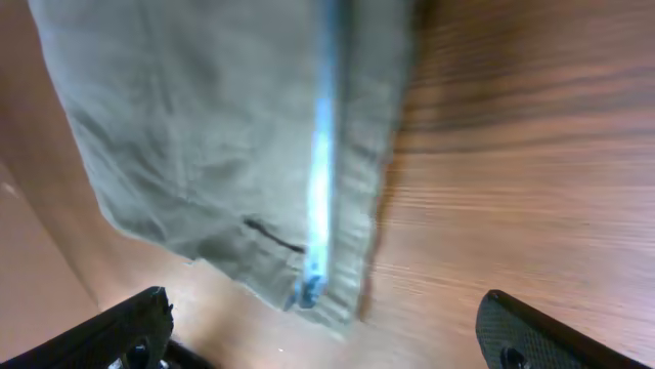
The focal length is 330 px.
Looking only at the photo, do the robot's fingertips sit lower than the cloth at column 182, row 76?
Yes.
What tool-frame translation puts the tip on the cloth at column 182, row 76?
Go 0.097 metres left, 0.044 metres up and 0.160 metres forward.
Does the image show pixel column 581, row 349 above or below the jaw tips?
Pixel column 581, row 349 appears below the jaw tips in the image.
